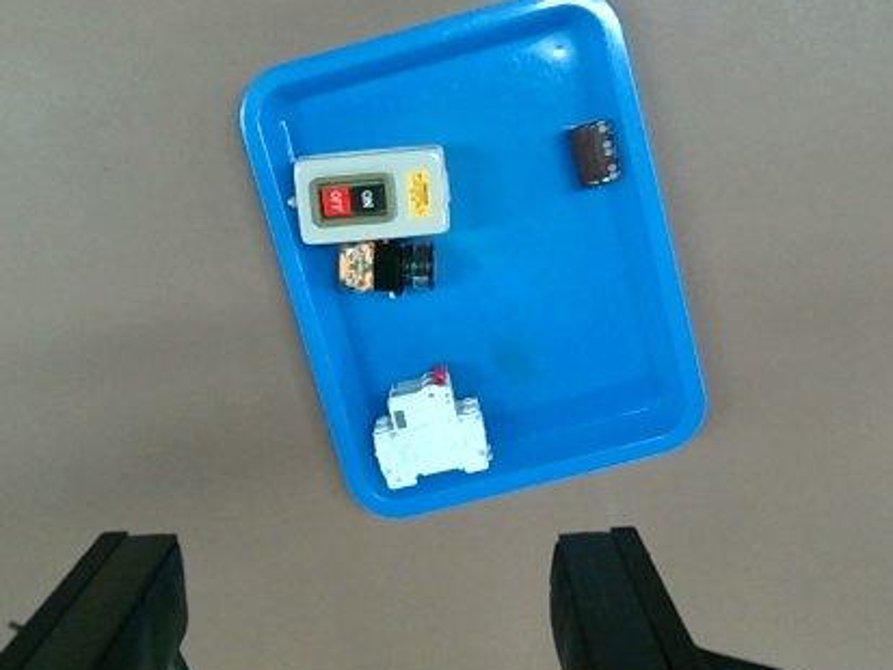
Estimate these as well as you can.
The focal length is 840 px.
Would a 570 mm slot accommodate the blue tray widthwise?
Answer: yes
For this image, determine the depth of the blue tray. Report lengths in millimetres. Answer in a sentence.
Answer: I'd estimate 612 mm.
